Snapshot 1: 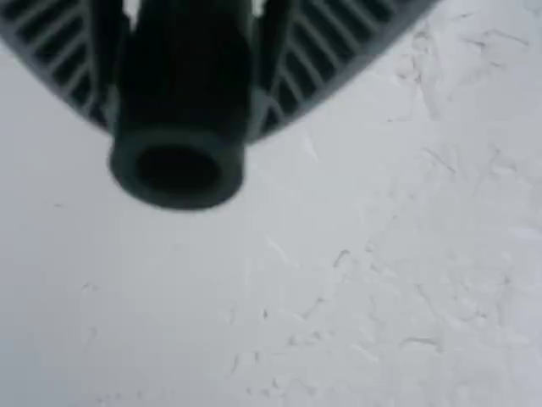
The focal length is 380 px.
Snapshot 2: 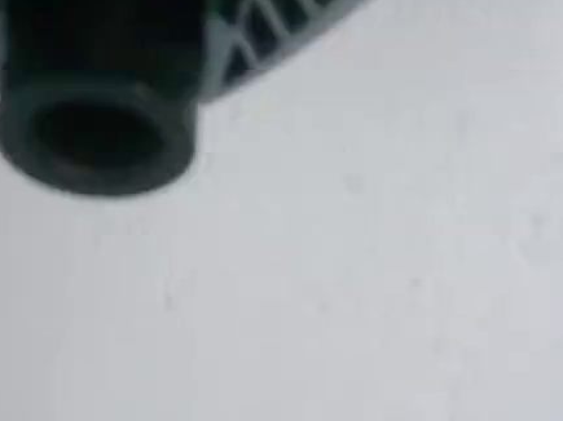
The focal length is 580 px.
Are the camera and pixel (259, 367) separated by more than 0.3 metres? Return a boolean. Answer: false
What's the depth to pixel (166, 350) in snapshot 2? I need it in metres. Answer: 0.257 metres, roughly.
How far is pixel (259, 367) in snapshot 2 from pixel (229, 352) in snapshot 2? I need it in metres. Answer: 0.015 metres or so.
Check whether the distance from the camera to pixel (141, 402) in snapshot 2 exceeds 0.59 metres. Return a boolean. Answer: false
